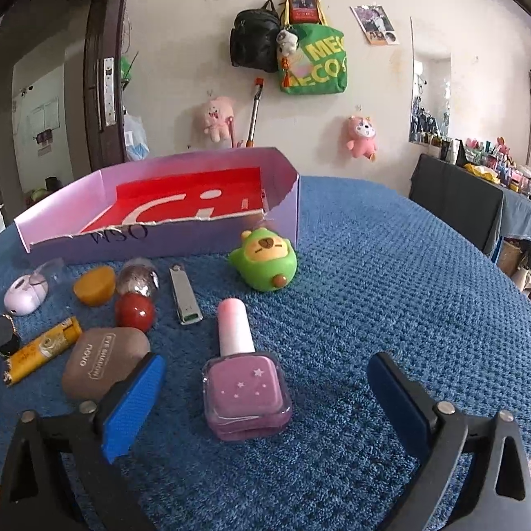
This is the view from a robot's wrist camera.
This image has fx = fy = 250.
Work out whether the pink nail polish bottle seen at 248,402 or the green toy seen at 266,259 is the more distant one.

The green toy.

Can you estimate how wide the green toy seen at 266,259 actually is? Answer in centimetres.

4.1 cm.

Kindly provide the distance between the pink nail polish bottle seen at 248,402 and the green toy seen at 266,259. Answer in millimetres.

93 mm.

